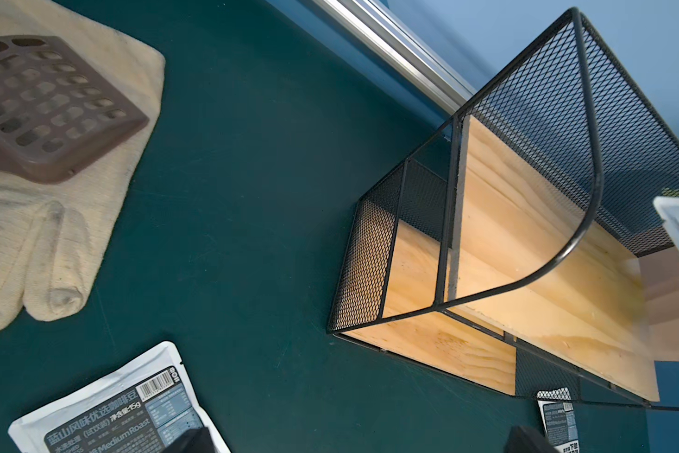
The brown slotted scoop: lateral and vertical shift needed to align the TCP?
Needs 23 centimetres to the left and 7 centimetres up to point at the brown slotted scoop.
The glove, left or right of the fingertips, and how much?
Should be 23 centimetres to the left.
